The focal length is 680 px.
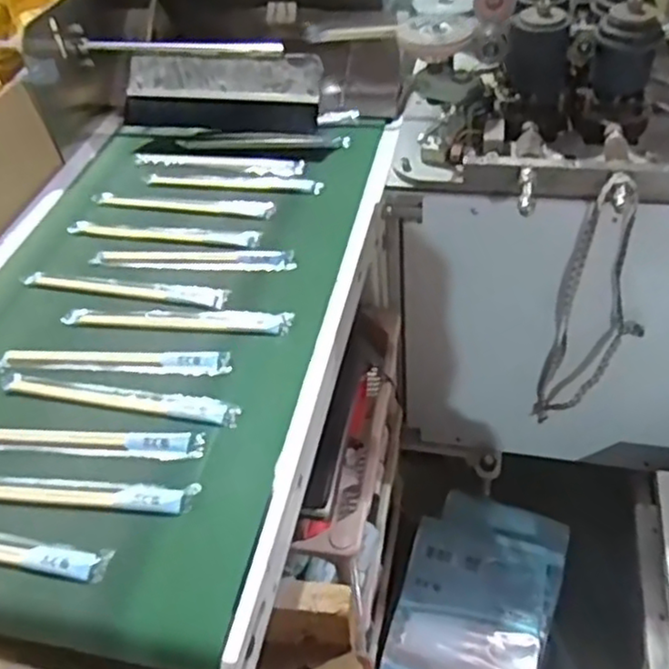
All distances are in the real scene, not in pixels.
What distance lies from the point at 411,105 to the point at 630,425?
0.571 meters

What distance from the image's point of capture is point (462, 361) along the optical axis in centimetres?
98.5

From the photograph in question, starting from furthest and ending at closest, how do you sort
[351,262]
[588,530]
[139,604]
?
[588,530] > [351,262] > [139,604]

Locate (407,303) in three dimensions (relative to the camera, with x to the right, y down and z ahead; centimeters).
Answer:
(9.9, -4.2, 92.7)

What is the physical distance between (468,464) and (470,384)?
0.194 m

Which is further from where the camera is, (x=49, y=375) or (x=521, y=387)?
(x=521, y=387)

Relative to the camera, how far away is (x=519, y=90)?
2.661ft

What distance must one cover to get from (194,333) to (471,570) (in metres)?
0.613

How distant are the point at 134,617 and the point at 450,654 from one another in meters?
0.577

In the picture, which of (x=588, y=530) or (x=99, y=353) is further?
(x=588, y=530)

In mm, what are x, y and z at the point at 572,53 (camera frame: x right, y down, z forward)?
(292, -346, 841)

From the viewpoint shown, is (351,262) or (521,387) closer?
(351,262)

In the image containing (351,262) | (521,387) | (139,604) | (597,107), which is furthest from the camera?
(521,387)

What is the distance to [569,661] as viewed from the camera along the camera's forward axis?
3.309 feet

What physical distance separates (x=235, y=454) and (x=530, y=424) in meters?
0.618

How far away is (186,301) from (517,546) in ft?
2.193

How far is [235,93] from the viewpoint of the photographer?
0.857 m

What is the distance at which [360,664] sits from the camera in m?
0.541

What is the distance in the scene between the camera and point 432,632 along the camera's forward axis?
0.944 m

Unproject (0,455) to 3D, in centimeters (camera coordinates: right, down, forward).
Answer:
(-27.5, 10.0, 56.4)

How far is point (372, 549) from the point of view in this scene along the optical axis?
2.770 feet

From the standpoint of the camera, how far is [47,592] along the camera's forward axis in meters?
0.485

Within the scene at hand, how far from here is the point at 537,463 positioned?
43.43 inches
